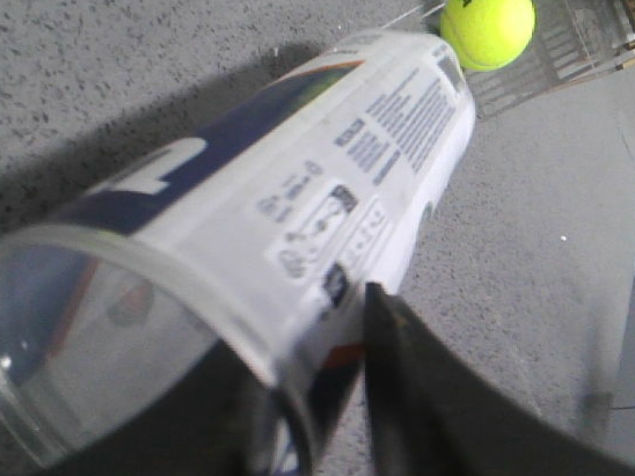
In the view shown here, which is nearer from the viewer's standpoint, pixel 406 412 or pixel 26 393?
pixel 406 412

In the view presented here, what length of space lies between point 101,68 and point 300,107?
81mm

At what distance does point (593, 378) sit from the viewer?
477 millimetres

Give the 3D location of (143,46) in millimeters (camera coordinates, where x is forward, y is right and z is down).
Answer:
(203, -63, -69)

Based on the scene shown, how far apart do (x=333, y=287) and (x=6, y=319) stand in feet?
0.240

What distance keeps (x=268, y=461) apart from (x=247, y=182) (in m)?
0.052

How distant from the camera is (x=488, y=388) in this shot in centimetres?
8.1

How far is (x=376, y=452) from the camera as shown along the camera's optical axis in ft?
0.354

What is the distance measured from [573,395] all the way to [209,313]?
41.1 centimetres

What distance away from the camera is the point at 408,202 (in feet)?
0.519

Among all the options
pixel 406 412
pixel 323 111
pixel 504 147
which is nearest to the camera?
pixel 406 412

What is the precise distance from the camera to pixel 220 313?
0.092 meters

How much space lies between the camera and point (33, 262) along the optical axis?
126 mm

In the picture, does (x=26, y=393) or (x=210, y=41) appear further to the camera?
(x=210, y=41)

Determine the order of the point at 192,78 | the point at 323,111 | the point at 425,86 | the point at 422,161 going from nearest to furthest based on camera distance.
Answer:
the point at 323,111 → the point at 422,161 → the point at 425,86 → the point at 192,78

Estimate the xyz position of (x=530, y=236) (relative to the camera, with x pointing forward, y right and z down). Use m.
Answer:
(0.456, 0.170, -0.001)

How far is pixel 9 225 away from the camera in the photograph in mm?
153

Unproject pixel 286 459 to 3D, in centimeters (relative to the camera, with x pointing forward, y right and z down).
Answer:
(9.8, -0.5, 3.7)

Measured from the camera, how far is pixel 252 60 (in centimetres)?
24.8

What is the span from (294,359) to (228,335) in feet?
0.048

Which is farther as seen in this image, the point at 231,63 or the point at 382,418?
the point at 231,63

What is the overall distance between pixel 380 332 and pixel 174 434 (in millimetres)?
48

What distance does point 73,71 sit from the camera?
0.589 ft
